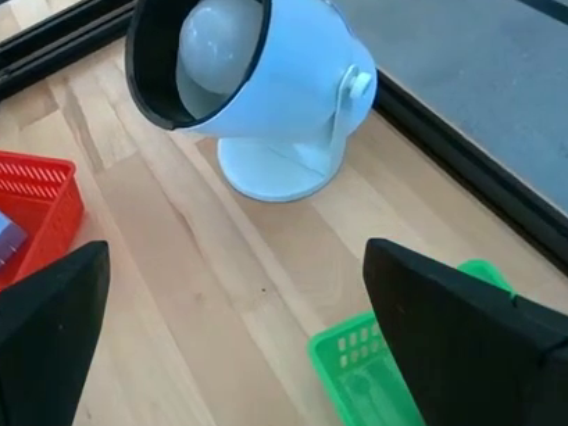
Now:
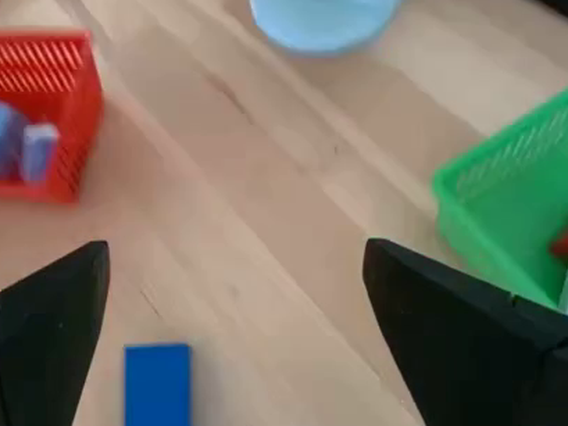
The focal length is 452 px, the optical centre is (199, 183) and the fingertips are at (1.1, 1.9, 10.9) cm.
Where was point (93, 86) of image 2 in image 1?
[76, 204]
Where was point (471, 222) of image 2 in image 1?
[335, 392]
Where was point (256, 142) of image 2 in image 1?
[199, 271]
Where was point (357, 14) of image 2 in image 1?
[301, 171]
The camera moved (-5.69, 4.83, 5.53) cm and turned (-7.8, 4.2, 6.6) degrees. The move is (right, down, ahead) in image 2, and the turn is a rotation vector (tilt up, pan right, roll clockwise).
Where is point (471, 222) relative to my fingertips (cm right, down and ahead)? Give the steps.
Same point in image 1: (335, 392)
Lens distortion: small
Without the rotation = (335, 392) rotated by (7.8, -4.2, -6.6) degrees = (312, 304)
Shift in x = 312 − 471 = -159 px
Pixels from centre = 312 − 199 = 113 px
Depth = (focal length × move right − pixels from centre × move ahead) ÷ shift = (452 × (-5.69) − 113 × 5.53) ÷ (-159) = (-2571.88 − 624.89) ÷ (-159) = -3196.77 ÷ (-159) = 20.1 cm
Right of the camera = (x − centre x) × depth ÷ focal length = (471 − 199) × 20.1 ÷ 452 = 12.1 cm
Down from the camera = (y − centre y) × depth ÷ focal length = (222 − 183) × 20.1 ÷ 452 = 1.7 cm
From the fingertips = (right, down, depth) − fingertips = (12.1, 1.7, 20.1) − (1.1, 1.9, 10.9) = (11.0, -0.2, 9.2) cm
Is that point where the fingertips would close? no
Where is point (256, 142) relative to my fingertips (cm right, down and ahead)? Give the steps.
Same point in image 1: (199, 271)
Lens distortion: small
Without the rotation = (199, 271) rotated by (7.8, -4.2, -6.6) degrees = (173, 210)
Shift in x = 173 − 256 = -83 px
Pixels from centre = 173 − 199 = -26 px
Depth = (focal length × move right − pixels from centre × move ahead) ÷ shift = (452 × (-5.69) − (-26) × 5.53) ÷ (-83) = (-2571.88 − (-143.78)) ÷ (-83) = -2428.1 ÷ (-83) = 29.3 cm
Right of the camera = (x − centre x) × depth ÷ focal length = (256 − 199) × 29.3 ÷ 452 = 3.7 cm
Down from the camera = (y − centre y) × depth ÷ focal length = (142 − 183) × 29.3 ÷ 452 = -2.7 cm
From the fingertips = (right, down, depth) − fingertips = (3.7, -2.7, 29.3) − (1.1, 1.9, 10.9) = (2.6, -4.6, 18.4) cm
Is that point where the fingertips would close? no
